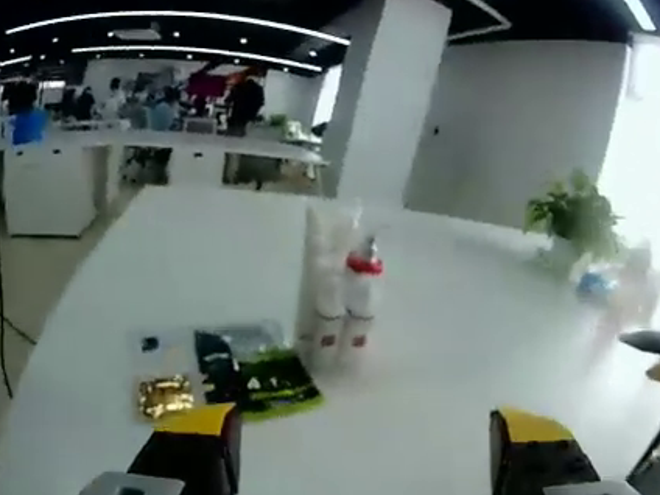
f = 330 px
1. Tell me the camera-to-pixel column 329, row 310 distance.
13 inches
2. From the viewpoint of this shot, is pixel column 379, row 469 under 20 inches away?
Yes
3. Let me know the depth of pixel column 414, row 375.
15 inches
